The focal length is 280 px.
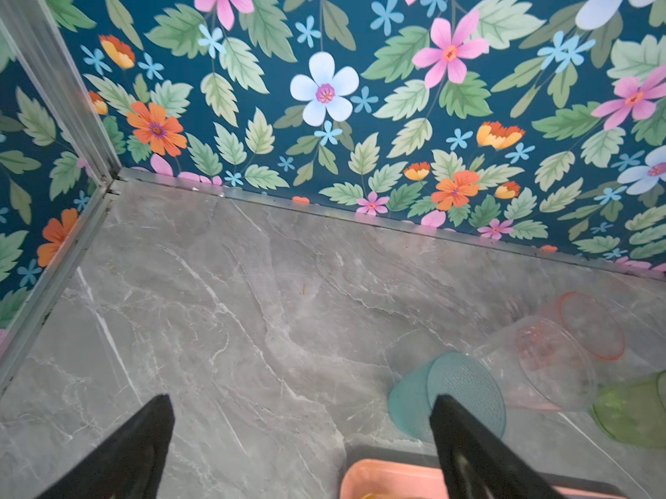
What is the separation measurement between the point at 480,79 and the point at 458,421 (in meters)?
0.40

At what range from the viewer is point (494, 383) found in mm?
294

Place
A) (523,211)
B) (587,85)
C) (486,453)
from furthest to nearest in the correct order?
(523,211) > (587,85) > (486,453)

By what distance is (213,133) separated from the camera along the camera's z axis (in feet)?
1.38

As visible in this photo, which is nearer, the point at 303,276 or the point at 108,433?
the point at 108,433

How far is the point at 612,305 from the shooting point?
55.2 centimetres

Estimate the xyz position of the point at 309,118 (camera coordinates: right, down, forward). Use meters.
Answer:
(-0.036, -0.177, 0.402)

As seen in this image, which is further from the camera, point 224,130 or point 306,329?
point 224,130

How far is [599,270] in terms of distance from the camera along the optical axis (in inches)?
23.25

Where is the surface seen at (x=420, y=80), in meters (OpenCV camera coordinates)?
(0.106, -0.198, 0.364)

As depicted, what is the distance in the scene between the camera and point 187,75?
355mm

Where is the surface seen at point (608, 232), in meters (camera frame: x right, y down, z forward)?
(0.503, -0.030, 0.572)

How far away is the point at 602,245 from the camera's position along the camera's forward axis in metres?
0.60

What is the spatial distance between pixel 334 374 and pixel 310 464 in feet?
0.32

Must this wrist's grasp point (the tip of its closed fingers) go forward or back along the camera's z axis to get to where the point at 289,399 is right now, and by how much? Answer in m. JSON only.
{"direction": "forward", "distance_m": 0.247}

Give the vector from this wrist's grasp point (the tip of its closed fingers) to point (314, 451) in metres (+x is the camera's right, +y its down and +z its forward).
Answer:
(-0.012, 0.167, 0.227)

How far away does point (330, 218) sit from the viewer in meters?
0.50

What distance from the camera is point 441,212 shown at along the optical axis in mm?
542

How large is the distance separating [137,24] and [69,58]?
0.12 metres

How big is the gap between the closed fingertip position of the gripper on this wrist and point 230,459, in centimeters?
28.1

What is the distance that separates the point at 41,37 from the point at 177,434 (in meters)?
0.47

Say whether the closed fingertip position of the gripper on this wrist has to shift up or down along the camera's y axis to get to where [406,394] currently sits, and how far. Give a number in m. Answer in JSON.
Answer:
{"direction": "down", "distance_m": 0.096}

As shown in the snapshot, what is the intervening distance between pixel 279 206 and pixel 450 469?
449mm

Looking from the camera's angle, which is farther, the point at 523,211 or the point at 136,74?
the point at 523,211

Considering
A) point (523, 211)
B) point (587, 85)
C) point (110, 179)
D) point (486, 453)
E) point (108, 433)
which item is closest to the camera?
point (486, 453)

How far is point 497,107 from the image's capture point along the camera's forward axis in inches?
15.44

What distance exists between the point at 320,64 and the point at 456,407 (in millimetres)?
371
